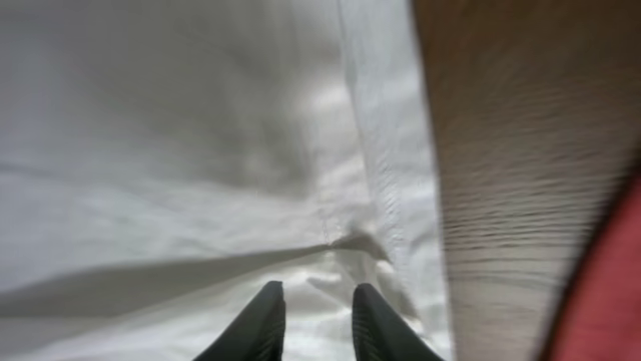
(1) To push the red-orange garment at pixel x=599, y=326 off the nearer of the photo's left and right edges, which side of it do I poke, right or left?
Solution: Left.
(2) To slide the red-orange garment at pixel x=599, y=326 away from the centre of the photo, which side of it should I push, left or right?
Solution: Left.
